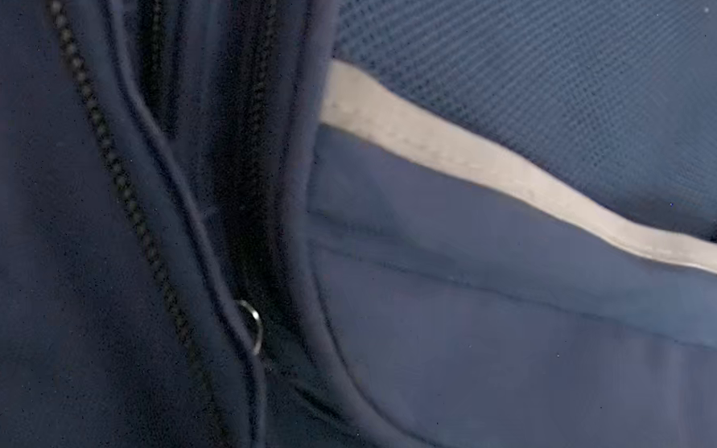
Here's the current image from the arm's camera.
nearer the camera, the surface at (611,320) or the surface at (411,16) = surface at (411,16)
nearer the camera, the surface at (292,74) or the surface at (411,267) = surface at (292,74)
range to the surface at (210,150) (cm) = 8
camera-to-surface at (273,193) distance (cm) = 8
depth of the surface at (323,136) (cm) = 8
